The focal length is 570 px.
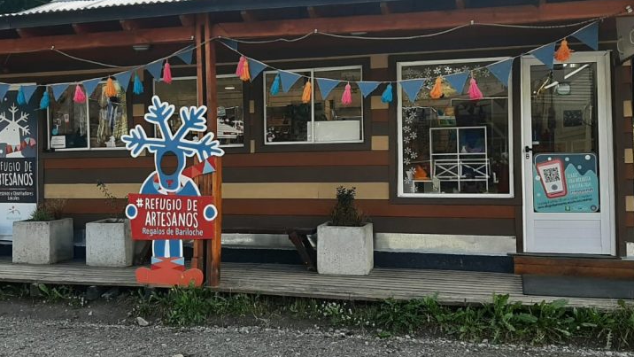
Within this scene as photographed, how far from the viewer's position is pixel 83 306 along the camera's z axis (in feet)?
18.1

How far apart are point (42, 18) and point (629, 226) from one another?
19.7 feet

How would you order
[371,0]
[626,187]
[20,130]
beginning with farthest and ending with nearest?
[20,130] > [626,187] > [371,0]

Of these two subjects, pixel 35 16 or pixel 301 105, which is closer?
pixel 35 16

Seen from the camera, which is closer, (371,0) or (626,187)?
(371,0)

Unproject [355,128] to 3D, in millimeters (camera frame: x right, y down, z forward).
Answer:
(418, -561, 6337)

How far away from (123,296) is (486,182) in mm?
3908

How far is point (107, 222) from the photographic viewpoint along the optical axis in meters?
6.26

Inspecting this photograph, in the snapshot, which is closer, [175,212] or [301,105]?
[175,212]

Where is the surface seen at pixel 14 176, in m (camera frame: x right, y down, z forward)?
(-3.90, -0.02, 7.06)

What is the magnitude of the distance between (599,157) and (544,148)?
500mm

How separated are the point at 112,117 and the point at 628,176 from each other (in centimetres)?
572

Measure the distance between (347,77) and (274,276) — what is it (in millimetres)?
2304

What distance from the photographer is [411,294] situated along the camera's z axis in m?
5.09

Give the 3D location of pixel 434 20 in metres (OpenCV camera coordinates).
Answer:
(1.01, -1.36, 4.96)

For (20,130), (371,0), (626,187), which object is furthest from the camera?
(20,130)

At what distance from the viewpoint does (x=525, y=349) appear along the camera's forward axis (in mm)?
4499

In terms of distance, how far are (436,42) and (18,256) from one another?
5.29 m

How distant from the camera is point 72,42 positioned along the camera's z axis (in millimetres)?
5473

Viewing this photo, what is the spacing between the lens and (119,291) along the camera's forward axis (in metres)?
5.69

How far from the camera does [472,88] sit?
5008mm

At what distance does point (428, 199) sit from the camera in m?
6.21

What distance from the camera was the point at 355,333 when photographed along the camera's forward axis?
4.83m
